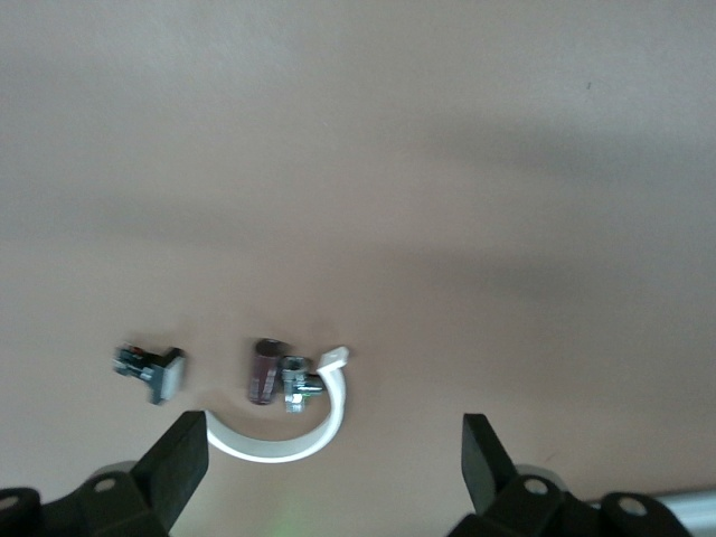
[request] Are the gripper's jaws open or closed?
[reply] The gripper is open, with a wide gap between its jaws.
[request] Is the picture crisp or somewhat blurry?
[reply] Somewhat blurry
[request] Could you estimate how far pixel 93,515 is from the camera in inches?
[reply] 3.7 inches
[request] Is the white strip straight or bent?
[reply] The white strip is bent into a curve.
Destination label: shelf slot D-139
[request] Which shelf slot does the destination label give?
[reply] D-139
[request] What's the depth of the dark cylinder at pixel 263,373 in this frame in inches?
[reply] 16.2 inches
